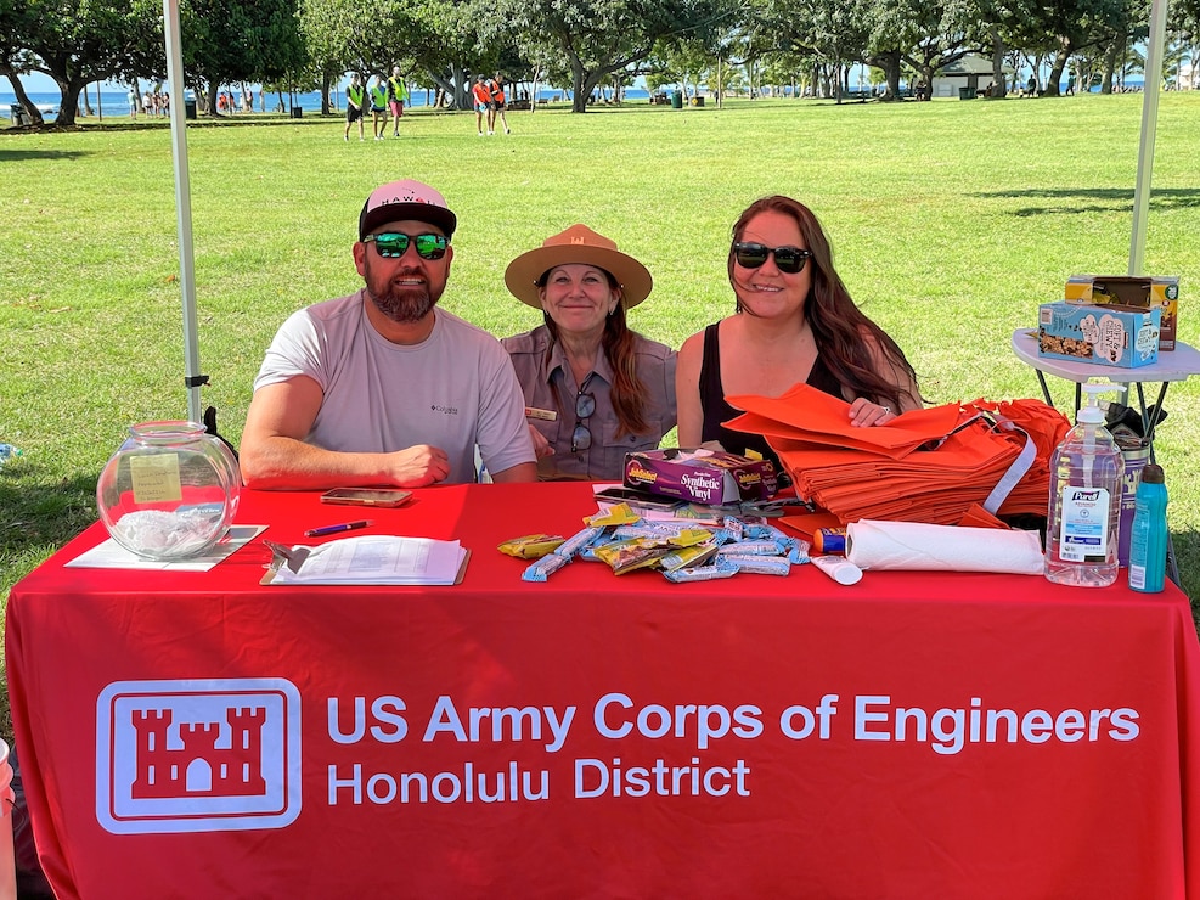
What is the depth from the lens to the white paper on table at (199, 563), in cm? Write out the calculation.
Edges: (65, 563), (244, 546)
True size across the line of sight ≈ 33.6 cm
Size in the image = √((244 − 65)² + (563 − 546)²) = 180 px
Focal length ≈ 1210 px
Depth = focal length × true size ÷ size in the image = 1210 × 33.6 ÷ 180 = 225.9 cm
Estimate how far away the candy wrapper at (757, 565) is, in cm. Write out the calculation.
Edges: (716, 563), (790, 566)
True size across the line of sight ≈ 13.4 cm
Size in the image = √((790 − 716)² + (566 − 563)²) = 74 px
Depth = focal length × true size ÷ size in the image = 1210 × 13.4 ÷ 74 = 219.1 cm
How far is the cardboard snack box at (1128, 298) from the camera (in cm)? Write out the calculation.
Edges: (1065, 299), (1177, 302)
True size across the line of sight ≈ 31.7 cm
Size in the image = √((1177 − 1065)² + (302 − 299)²) = 112 px
Depth = focal length × true size ÷ size in the image = 1210 × 31.7 ÷ 112 = 342.5 cm
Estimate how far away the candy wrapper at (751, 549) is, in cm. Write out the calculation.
Edges: (719, 548), (784, 549)
True size across the line of sight ≈ 11.9 cm
Size in the image = √((784 − 719)² + (549 − 548)²) = 65 px
Depth = focal length × true size ÷ size in the image = 1210 × 11.9 ÷ 65 = 221.5 cm
